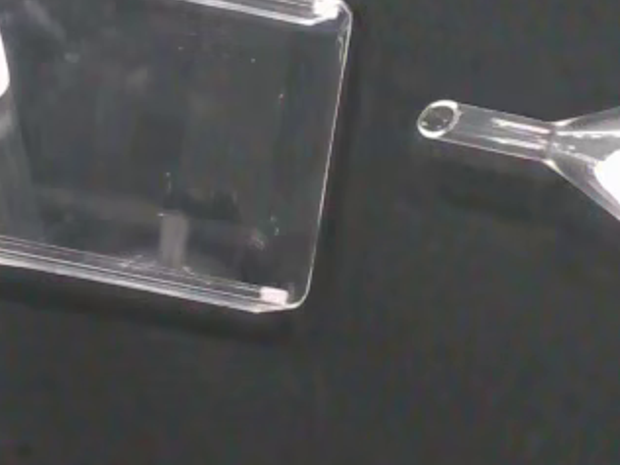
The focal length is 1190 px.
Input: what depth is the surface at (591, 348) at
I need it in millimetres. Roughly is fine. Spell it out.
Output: three hundred twenty-eight millimetres
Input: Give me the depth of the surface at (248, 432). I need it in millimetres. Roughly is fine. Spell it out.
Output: three hundred eight millimetres
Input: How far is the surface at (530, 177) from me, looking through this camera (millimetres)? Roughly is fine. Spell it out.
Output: three hundred forty-three millimetres
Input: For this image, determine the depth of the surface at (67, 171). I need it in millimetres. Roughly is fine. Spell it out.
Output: three hundred twenty-four millimetres
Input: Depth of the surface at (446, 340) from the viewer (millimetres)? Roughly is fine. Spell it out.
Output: three hundred twenty-three millimetres
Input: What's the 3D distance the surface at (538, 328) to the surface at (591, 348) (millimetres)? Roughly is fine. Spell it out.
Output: fifteen millimetres
